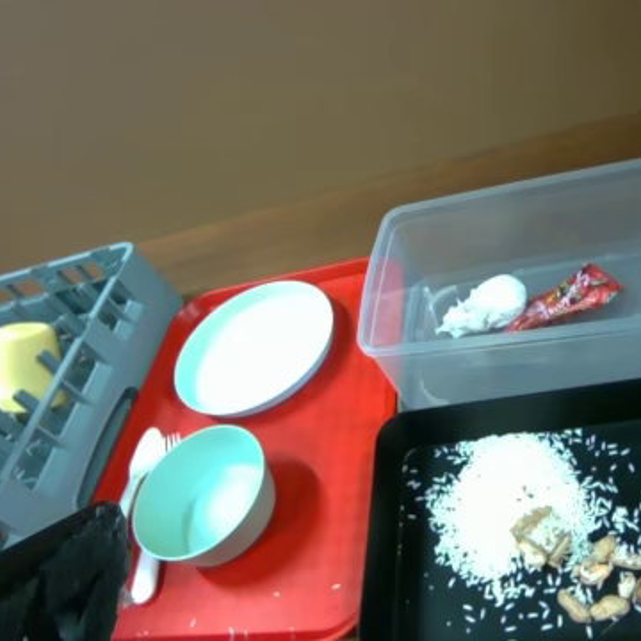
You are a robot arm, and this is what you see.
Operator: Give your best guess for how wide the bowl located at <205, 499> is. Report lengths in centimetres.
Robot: Probably around 11.6 cm.
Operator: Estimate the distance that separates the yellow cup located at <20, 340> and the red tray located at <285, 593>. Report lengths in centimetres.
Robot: My estimate is 40.0 cm.
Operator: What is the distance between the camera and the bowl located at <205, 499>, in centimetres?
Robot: 51.2 cm or so.
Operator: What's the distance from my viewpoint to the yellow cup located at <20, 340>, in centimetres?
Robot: That's 60.1 cm.
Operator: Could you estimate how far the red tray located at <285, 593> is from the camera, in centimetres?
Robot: Maybe 43.4 cm.
